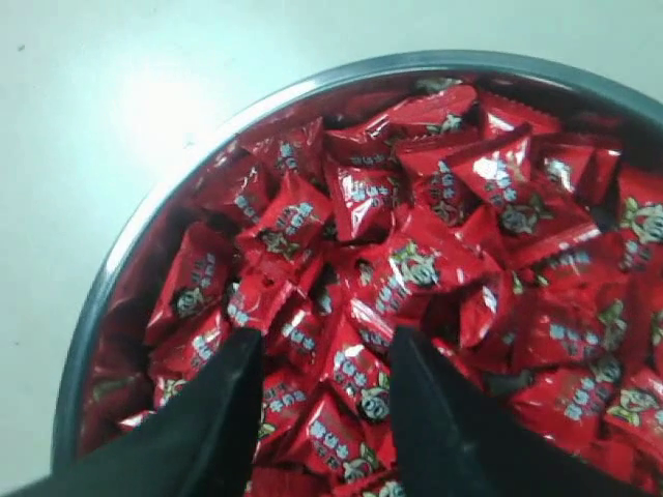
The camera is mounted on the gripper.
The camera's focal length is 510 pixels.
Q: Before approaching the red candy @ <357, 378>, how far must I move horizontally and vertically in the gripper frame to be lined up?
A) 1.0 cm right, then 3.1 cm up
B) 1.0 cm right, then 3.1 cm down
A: B) 1.0 cm right, then 3.1 cm down
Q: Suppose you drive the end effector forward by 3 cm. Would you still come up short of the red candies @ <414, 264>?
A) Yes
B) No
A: A) Yes
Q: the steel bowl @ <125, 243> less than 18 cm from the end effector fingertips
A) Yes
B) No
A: A) Yes
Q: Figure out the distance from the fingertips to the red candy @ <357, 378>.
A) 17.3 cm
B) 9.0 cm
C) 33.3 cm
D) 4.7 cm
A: D) 4.7 cm
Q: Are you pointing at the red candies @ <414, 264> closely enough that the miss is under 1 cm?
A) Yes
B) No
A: B) No
